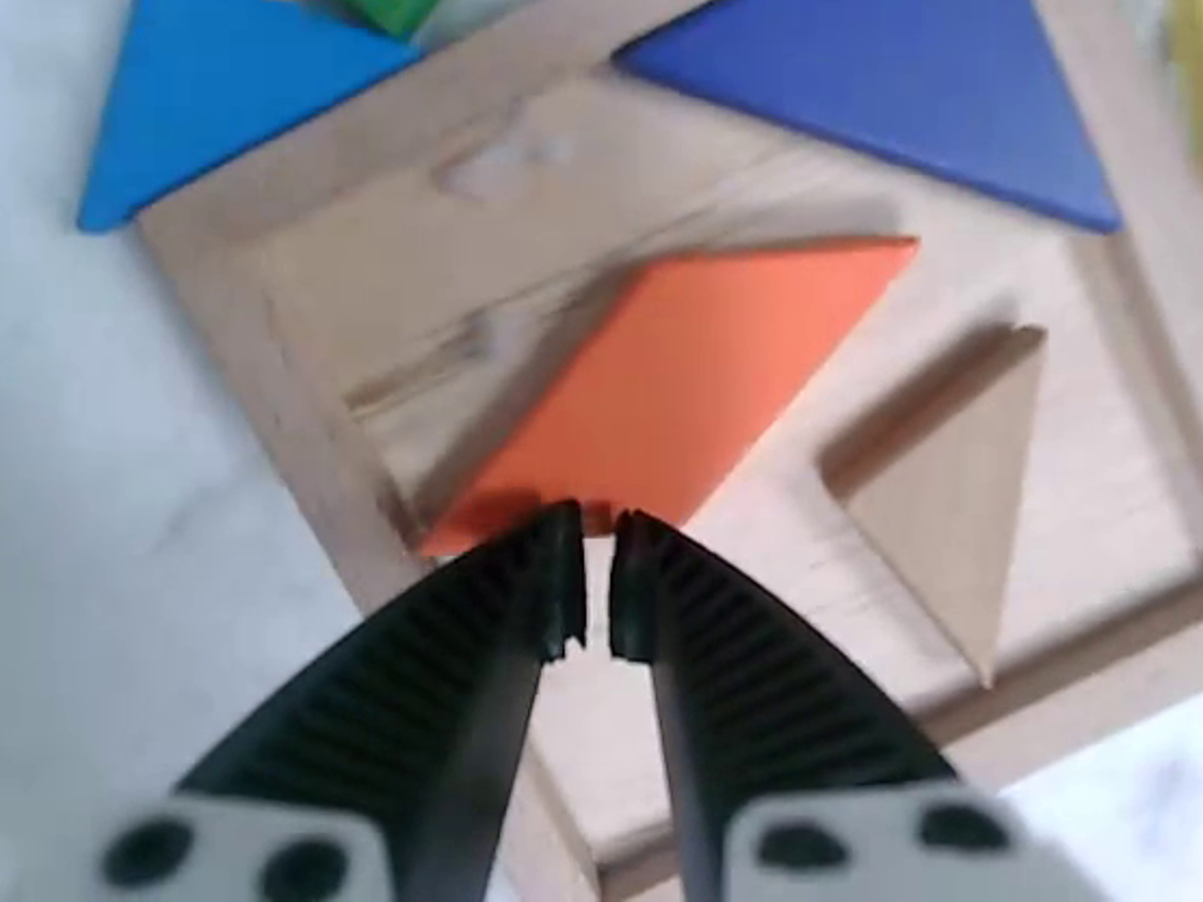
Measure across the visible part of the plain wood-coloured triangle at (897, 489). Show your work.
Physical size ≈ 2.6 cm
Edge pixels: (826, 478), (1019, 508)
Apparent size = √((1019 − 826)² + (508 − 478)²) = 195 px
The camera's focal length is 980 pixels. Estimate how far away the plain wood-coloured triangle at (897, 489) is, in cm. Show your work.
Depth = focal length × physical size ÷ apparent size = 980 × 2.6 ÷ 195 = 13.1 cm
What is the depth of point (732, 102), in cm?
12.2
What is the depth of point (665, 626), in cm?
10.3
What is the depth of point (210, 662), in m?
0.142
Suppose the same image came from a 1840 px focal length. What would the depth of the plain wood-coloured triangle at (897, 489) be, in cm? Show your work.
Depth = focal length × physical size ÷ apparent size = 1840 × 2.6 ÷ 195 = 24.5 cm
